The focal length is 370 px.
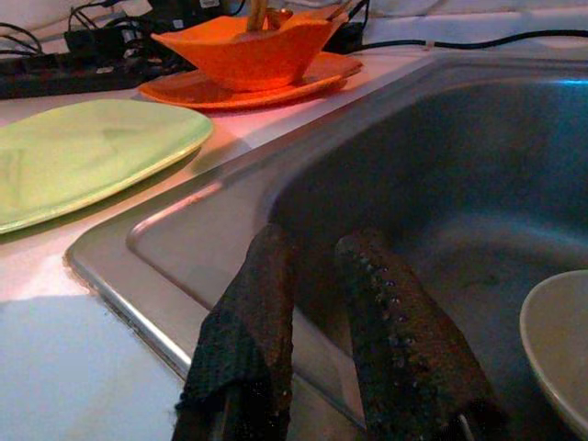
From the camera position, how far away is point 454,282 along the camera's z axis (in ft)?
1.207

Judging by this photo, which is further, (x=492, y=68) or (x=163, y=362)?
(x=492, y=68)

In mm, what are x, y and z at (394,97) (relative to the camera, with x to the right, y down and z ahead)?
(90, -107, 332)

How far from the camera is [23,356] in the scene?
12.2cm

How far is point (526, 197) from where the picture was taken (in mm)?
380

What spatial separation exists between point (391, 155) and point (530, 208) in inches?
7.28

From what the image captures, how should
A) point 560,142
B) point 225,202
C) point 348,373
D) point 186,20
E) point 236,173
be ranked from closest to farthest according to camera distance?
1. point 348,373
2. point 225,202
3. point 236,173
4. point 560,142
5. point 186,20

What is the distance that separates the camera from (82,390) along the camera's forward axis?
0.353ft

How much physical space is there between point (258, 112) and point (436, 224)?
0.717 ft

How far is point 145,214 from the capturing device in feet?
0.611

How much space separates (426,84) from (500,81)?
6.7 cm

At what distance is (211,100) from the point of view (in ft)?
1.202

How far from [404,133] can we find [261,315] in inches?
11.28

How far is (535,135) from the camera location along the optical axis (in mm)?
352

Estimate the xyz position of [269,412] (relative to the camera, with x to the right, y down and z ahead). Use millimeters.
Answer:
(-4, 33, 60)

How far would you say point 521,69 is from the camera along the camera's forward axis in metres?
0.353

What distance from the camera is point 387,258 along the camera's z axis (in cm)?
8.1

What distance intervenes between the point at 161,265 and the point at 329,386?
0.294 ft

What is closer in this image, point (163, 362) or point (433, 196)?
point (163, 362)

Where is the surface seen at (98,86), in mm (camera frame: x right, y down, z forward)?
(-278, -182, 514)

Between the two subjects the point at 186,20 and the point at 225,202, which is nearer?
the point at 225,202

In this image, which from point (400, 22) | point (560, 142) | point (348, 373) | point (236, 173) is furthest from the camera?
point (400, 22)

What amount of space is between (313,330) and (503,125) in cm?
33.8
